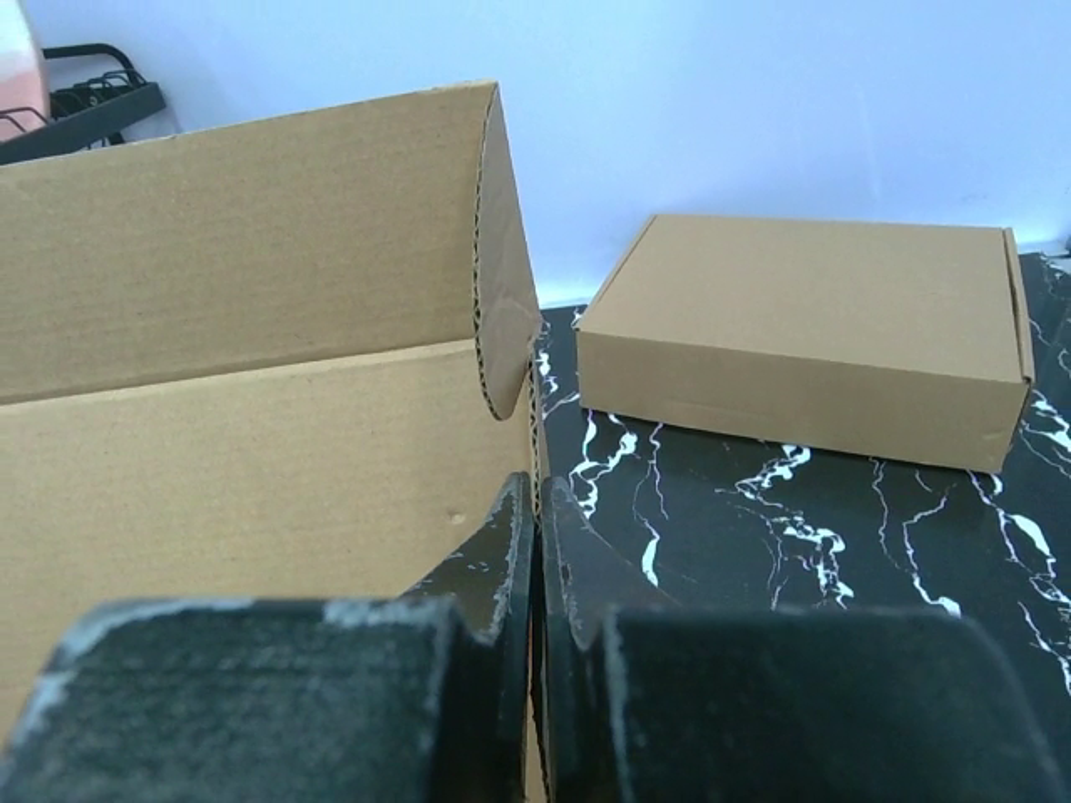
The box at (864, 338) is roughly 25.6 centimetres across.
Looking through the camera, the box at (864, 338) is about 38.2 centimetres away.
